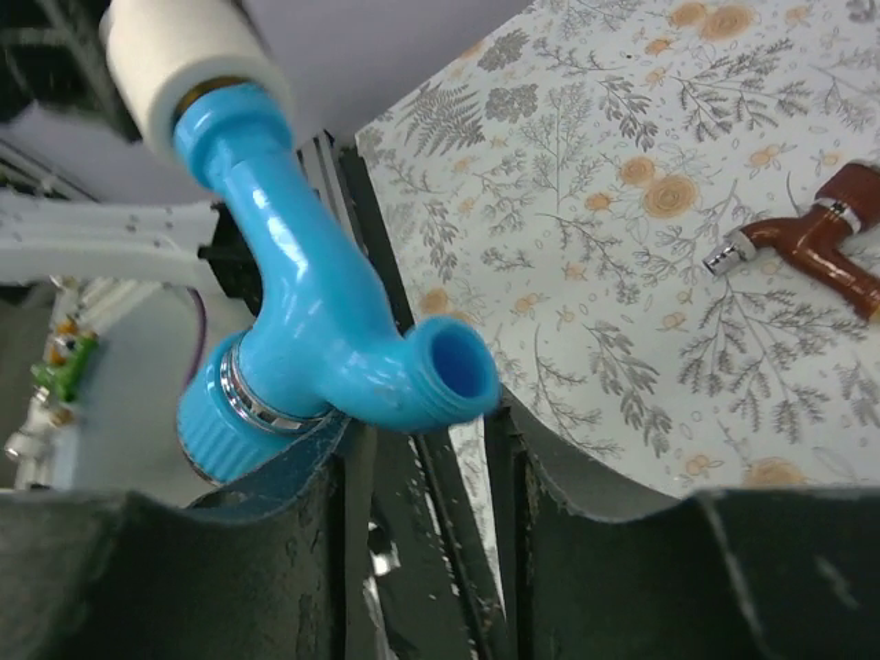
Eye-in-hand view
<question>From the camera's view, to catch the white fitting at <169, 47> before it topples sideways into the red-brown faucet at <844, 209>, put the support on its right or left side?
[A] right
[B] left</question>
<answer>A</answer>
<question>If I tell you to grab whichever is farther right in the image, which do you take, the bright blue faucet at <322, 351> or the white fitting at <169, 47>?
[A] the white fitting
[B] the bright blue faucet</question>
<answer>B</answer>
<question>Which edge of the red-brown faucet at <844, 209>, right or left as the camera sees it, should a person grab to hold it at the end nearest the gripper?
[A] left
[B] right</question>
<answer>A</answer>
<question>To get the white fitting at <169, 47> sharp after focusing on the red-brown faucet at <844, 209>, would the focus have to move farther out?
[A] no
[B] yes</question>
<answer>A</answer>
